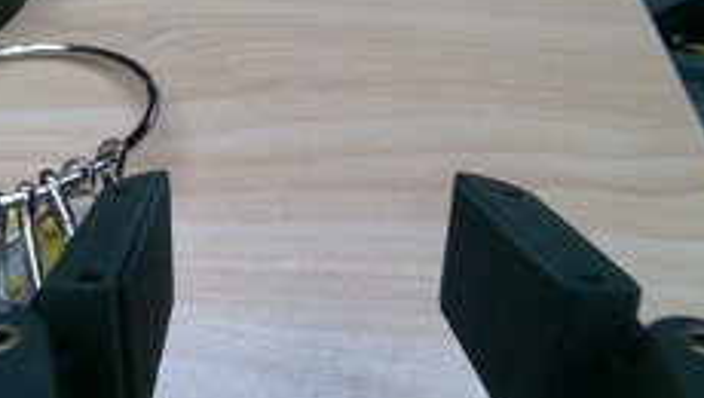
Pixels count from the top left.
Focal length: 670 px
The z-distance from the camera to pixel (607,203) is 19 centimeters.
By my estimate, pixel (436,111) is 21 centimeters from the camera.
From the viewpoint of this photo, pixel (546,212) is 9 centimeters away.
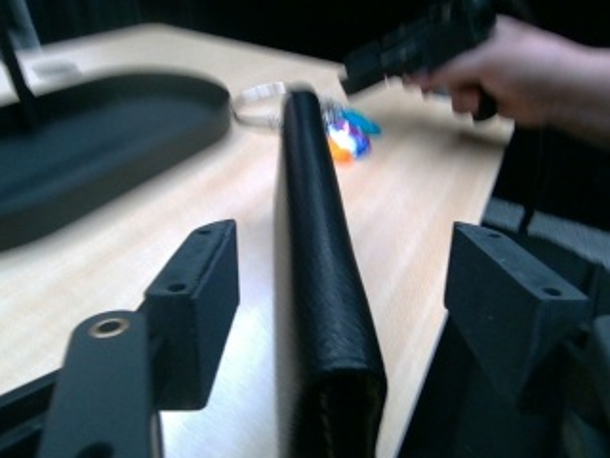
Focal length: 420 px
The z-distance from the camera to pixel (227,180) is 33 centimeters.
By my estimate, pixel (10,245) is 25 centimeters from the camera.
From the viewpoint of this photo, pixel (220,437) is 17 centimeters away.
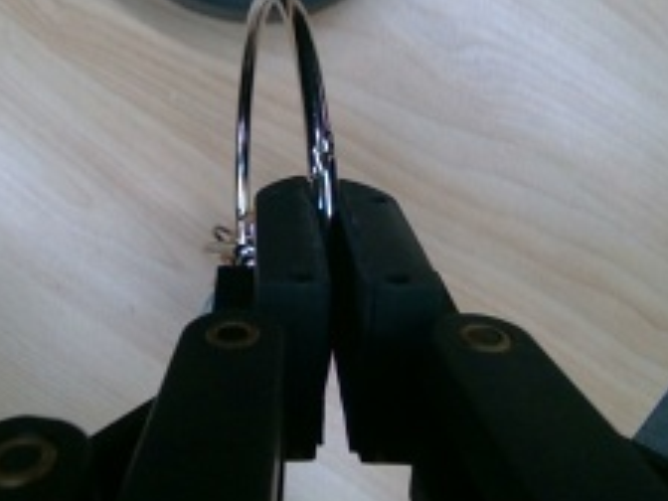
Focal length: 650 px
The z-distance from the camera to pixel (526,55) is 30 centimeters.
By my estimate, pixel (562,392) is 7 centimeters from the camera.
From the viewpoint of this photo, pixel (556,240) is 31 centimeters away.
